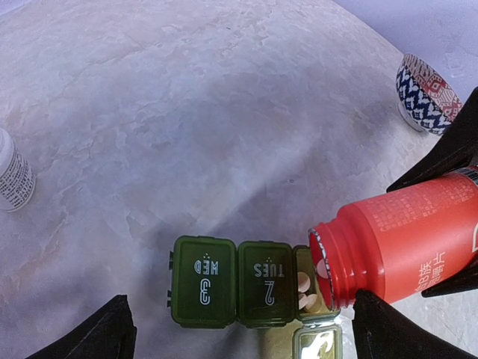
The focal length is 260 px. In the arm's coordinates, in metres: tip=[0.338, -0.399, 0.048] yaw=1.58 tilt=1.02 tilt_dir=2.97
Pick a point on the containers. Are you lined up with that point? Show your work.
Containers: at (224, 283)
Where the gripper would land, going straight down: (234, 311)
Error right in the picture ≈ -0.005 m
Error up in the picture ≈ 0.013 m
Picture right, in the arm's axes = (cos(yaw), sin(yaw)) = (cos(1.58), sin(1.58)) = (-0.009, 1.000)
Picture up, in the arm's axes = (-sin(yaw), cos(yaw)) = (-1.000, -0.009)
Move = error right × picture right + error up × picture up = -0.005 × (-0.009, 1.000) + 0.013 × (-1.000, -0.009) = (-0.013, -0.005) m
Target = tip + move = (0.338, -0.399) + (-0.013, -0.005) = (0.325, -0.404) m
Length of the move = √((-0.013)² + (-0.005)²) = 0.014 m
Lined up (within 0.02 m)? 0.014 < 0.02, so yes
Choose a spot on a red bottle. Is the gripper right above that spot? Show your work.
Red bottle: at (406, 237)
Where the gripper would land, going straight down: (234, 311)
Error right in the picture ≈ 0.055 m
Error up in the picture ≈ 0.019 m
Picture right, in the arm's axes = (cos(yaw), sin(yaw)) = (cos(1.58), sin(1.58)) = (-0.009, 1.000)
Picture up, in the arm's axes = (-sin(yaw), cos(yaw)) = (-1.000, -0.009)
Move = error right × picture right + error up × picture up = 0.055 × (-0.009, 1.000) + 0.019 × (-1.000, -0.009) = (-0.019, 0.055) m
Target = tip + move = (0.338, -0.399) + (-0.019, 0.055) = (0.319, -0.344) m
Length of the move = √((-0.019)² + 0.055²) = 0.058 m
Lined up (within 0.02 m)? 0.058 ≥ 0.02, so no
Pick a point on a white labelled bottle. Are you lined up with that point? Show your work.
White labelled bottle: at (13, 176)
Where the gripper would land, going straight down: (234, 311)
Error right in the picture ≈ -0.119 m
Error up in the picture ≈ 0.051 m
Picture right, in the arm's axes = (cos(yaw), sin(yaw)) = (cos(1.58), sin(1.58)) = (-0.009, 1.000)
Picture up, in the arm's axes = (-sin(yaw), cos(yaw)) = (-1.000, -0.009)
Move = error right × picture right + error up × picture up = -0.119 × (-0.009, 1.000) + 0.051 × (-1.000, -0.009) = (-0.050, -0.119) m
Target = tip + move = (0.338, -0.399) + (-0.050, -0.119) = (0.288, -0.518) m
Length of the move = √((-0.050)² + (-0.119)²) = 0.129 m
Lined up (within 0.02 m)? 0.129 ≥ 0.02, so no
